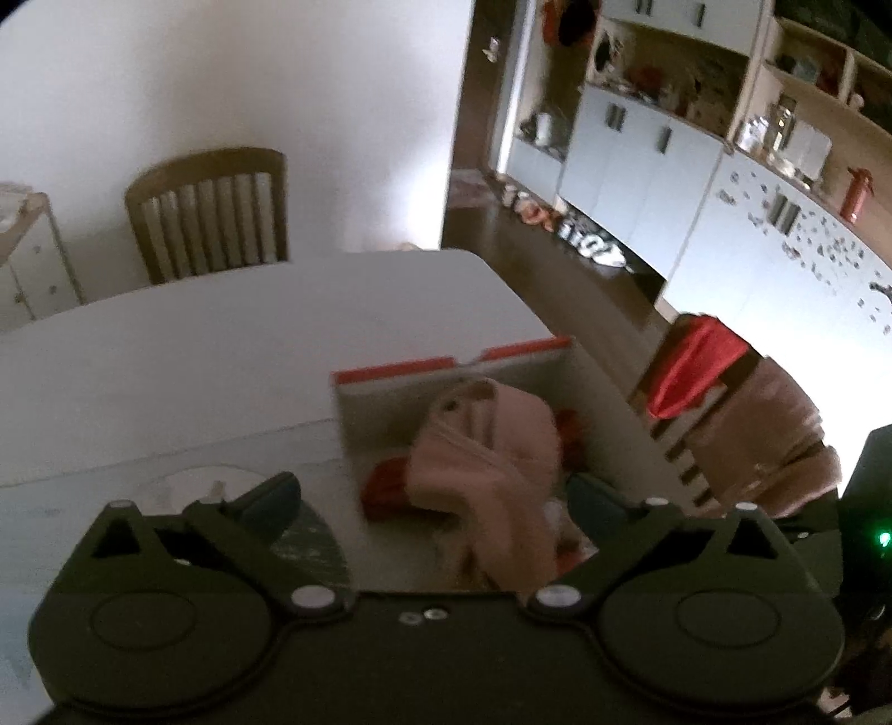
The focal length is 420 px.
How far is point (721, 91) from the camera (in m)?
1.304
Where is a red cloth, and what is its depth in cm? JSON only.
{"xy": [707, 348], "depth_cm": 55.0}
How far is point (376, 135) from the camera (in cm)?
106.3
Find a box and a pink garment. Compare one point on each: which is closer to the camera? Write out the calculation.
Box: pixel (382, 404), depth ≈ 31.5 cm
Pink garment: pixel (484, 462), depth ≈ 26.7 cm
Depths: 26.7 < 31.5
Closer: pink garment
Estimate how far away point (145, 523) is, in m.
0.072
